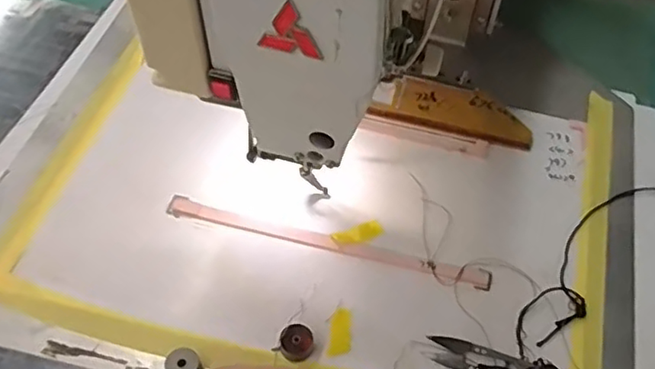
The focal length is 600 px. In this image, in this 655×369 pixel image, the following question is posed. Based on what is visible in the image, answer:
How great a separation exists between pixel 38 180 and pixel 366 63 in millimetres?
326

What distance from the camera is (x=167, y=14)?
0.378 meters

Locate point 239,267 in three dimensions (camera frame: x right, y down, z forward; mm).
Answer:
(-71, 68, 494)

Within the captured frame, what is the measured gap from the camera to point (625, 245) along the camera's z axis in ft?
1.637

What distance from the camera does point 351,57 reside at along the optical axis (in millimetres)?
351

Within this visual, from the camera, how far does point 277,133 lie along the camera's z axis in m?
0.439

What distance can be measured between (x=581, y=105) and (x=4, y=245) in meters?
0.547

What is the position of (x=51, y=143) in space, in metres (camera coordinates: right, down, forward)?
(-0.241, -0.034, 0.559)

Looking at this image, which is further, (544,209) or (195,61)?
(544,209)

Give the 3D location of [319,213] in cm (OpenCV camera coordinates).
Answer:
(-0.6, 2.5, 51.9)

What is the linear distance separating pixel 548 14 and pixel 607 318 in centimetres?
34.8

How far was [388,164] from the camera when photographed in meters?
0.545

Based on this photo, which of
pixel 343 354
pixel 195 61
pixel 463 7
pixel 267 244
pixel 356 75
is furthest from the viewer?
pixel 463 7

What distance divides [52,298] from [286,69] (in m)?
0.258

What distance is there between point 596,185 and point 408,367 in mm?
250

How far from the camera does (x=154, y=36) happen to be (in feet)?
1.295

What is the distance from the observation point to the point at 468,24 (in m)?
0.604

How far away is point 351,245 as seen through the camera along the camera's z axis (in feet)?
1.626

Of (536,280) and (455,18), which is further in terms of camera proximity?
(455,18)

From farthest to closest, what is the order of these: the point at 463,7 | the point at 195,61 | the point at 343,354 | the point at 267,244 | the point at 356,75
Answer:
1. the point at 463,7
2. the point at 267,244
3. the point at 343,354
4. the point at 195,61
5. the point at 356,75

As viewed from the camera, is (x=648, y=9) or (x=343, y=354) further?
(x=648, y=9)

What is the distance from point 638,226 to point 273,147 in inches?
12.79

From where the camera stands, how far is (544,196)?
0.529m
